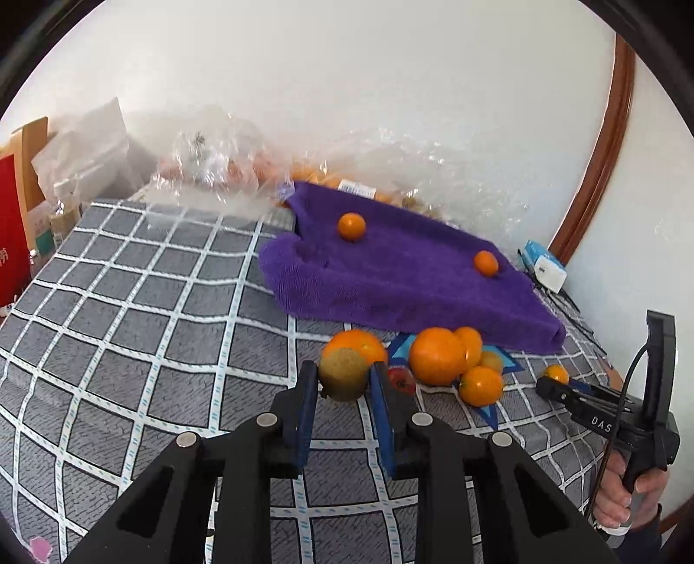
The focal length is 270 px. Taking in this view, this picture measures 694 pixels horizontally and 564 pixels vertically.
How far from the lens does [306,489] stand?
0.103m

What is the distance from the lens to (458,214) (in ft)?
1.410

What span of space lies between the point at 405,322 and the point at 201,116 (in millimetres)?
502

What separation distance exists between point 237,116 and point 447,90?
1.320ft

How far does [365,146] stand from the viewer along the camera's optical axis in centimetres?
39.0

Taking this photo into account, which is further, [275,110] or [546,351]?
[275,110]

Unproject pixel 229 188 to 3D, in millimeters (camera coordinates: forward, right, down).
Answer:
(270, -132, -130)

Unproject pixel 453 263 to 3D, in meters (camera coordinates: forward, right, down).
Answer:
(0.352, 0.156, -0.054)

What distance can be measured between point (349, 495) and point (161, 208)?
0.978ft

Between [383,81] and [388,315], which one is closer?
[388,315]

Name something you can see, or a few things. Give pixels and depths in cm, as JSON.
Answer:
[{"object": "brown-green kiwi", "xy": [344, 374], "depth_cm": 11.3}, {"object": "small red fruit", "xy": [401, 380], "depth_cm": 15.4}]

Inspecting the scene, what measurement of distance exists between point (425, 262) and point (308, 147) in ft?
1.002

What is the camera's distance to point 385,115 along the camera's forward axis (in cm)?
40.1

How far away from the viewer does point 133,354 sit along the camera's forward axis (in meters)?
0.122

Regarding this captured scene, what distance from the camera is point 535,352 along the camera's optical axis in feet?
0.839

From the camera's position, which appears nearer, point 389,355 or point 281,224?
point 389,355

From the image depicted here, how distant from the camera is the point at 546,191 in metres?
0.504

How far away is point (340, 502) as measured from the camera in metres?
0.102
